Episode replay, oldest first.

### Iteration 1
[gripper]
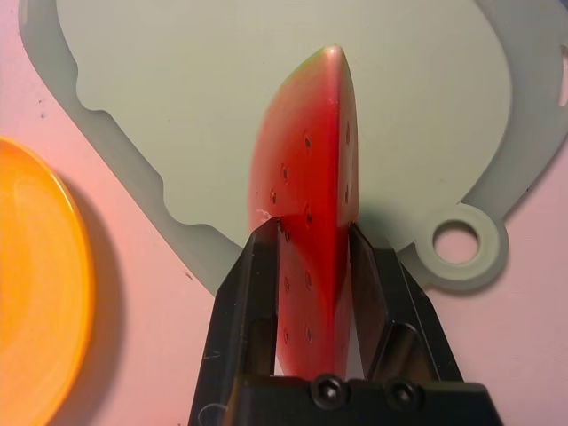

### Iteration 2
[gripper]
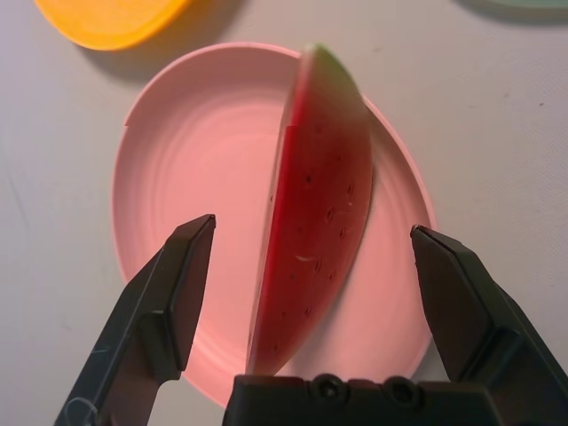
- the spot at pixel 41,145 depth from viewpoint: 30.6 centimeters.
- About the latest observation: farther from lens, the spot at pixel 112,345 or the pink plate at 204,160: The pink plate at 204,160.
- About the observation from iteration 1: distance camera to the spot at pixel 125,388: 21.0 centimeters.
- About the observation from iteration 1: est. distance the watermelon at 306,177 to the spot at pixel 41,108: 23.9 centimeters.
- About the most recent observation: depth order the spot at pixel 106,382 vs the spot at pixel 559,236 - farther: The spot at pixel 559,236.
